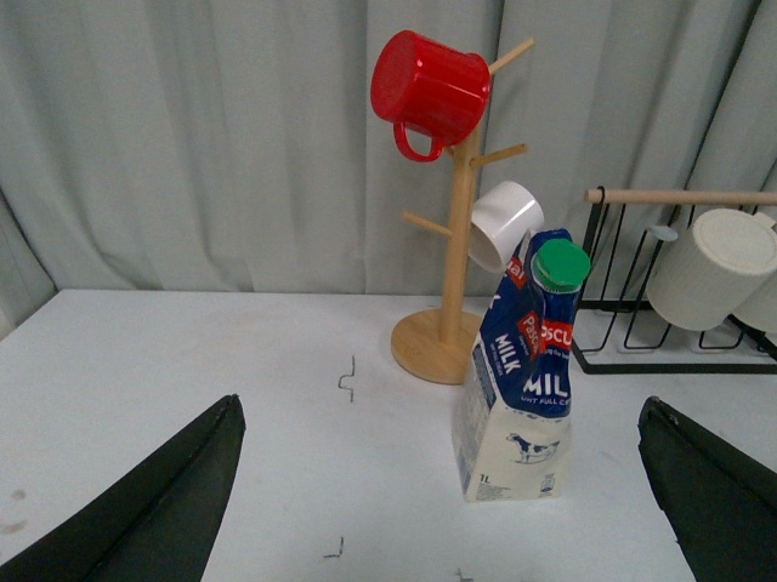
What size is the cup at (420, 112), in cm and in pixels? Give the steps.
Physical size ≈ 8.4 cm
Edges: (405, 156), (445, 45)
Size in pixels = sqrt((445 - 405)^2 + (156 - 45)^2) = 118 px
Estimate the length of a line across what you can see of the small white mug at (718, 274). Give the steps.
Physical size ≈ 8.1 cm
Edges: (679, 236), (745, 301)
Size in pixels = sqrt((745 - 679)^2 + (301 - 236)^2) = 93 px
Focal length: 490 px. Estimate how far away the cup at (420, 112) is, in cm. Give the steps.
Distance = focal length * physical size / size in pixels = 490 * 8.4 / 118 = 34.9 cm
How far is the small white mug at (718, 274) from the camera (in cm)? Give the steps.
Distance = focal length * physical size / size in pixels = 490 * 8.1 / 93 = 42.7 cm
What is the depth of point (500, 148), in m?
0.502
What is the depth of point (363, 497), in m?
0.376
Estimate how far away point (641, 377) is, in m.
0.504
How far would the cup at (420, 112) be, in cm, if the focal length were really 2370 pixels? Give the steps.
Distance = focal length * physical size / size in pixels = 2370 * 8.4 / 118 = 168.7 cm
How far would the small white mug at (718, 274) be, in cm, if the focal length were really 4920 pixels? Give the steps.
Distance = focal length * physical size / size in pixels = 4920 * 8.1 / 93 = 428.5 cm
